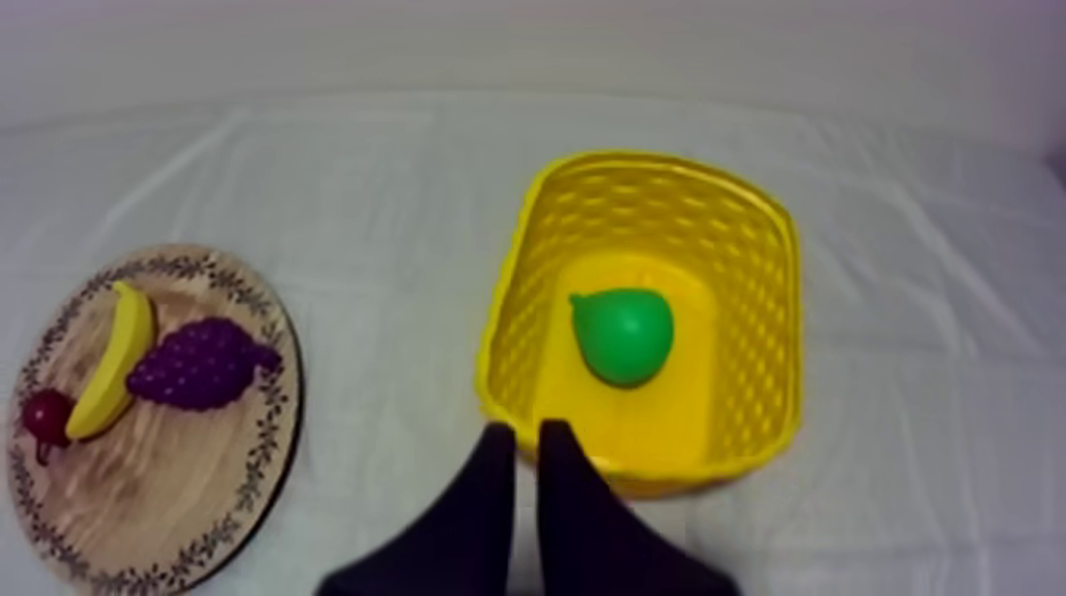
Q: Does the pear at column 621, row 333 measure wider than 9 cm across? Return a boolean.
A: false
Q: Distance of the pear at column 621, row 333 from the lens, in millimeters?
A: About 389 mm from the camera.
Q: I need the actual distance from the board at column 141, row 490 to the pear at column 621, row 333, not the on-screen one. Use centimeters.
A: Estimated: 37.0 cm.
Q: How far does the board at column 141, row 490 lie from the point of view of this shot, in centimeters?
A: 37.0 cm, roughly.
